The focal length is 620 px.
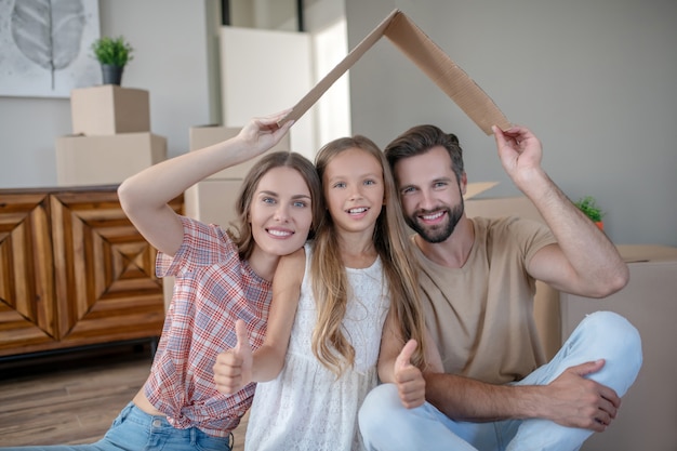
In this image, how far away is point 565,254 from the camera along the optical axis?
4.19ft

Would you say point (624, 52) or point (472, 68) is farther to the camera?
point (472, 68)

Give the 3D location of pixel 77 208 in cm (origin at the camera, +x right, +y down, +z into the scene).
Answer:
(-111, -7, 263)

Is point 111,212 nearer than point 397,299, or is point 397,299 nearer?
point 397,299

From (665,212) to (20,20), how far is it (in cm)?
297

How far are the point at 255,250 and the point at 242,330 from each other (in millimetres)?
345

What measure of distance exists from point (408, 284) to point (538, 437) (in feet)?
1.23

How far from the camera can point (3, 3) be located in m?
2.97

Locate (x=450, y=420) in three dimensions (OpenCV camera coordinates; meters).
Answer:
(0.22, 0.39, 1.23)

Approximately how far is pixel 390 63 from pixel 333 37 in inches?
58.4

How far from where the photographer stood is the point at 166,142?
2998 mm

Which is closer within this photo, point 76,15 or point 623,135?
point 623,135

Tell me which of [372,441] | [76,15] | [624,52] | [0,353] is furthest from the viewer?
[76,15]

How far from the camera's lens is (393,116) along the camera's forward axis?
3201mm

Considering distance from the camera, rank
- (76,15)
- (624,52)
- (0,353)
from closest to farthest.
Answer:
(624,52), (0,353), (76,15)

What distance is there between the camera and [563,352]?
1224mm

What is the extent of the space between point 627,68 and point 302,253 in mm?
1468

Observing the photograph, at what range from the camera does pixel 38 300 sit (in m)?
2.58

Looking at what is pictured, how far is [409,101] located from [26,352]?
2.09 m

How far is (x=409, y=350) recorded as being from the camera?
103 centimetres

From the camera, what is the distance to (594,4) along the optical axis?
2184 millimetres

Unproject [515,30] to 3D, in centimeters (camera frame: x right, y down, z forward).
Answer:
(72, -79, 250)

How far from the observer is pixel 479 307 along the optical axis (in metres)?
1.36
